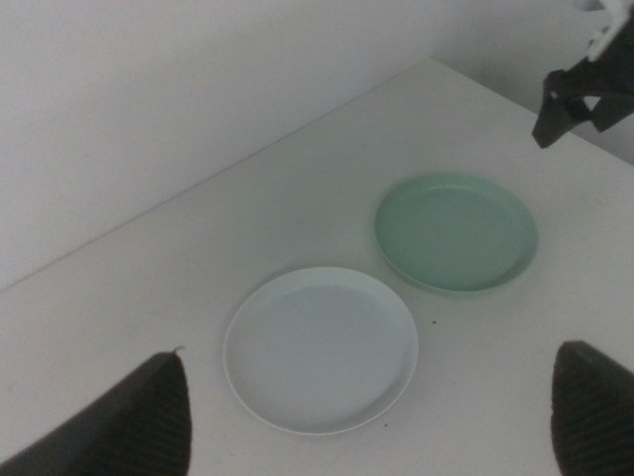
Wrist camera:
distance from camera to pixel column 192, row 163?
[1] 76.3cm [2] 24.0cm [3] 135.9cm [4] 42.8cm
1
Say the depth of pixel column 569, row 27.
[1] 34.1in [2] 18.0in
1
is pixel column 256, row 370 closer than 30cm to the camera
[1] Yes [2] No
2
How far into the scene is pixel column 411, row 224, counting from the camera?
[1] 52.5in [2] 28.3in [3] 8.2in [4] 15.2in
2
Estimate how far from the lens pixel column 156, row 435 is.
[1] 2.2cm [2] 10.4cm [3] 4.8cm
2
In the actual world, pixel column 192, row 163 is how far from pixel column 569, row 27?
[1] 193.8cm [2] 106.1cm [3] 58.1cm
3
